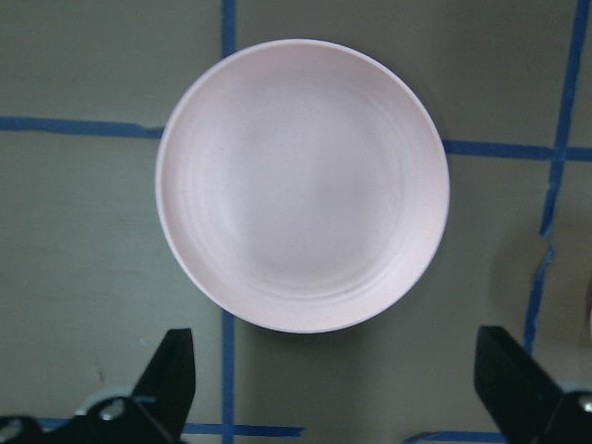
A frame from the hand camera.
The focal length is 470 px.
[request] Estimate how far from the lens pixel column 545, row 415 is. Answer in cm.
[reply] 10.6
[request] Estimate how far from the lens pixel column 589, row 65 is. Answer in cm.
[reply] 32.7
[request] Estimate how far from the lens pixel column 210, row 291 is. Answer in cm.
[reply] 33.3
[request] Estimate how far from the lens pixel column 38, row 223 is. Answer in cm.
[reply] 34.8
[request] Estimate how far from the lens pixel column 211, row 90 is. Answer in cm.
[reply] 30.8
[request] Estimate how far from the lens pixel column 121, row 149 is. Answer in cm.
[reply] 33.7
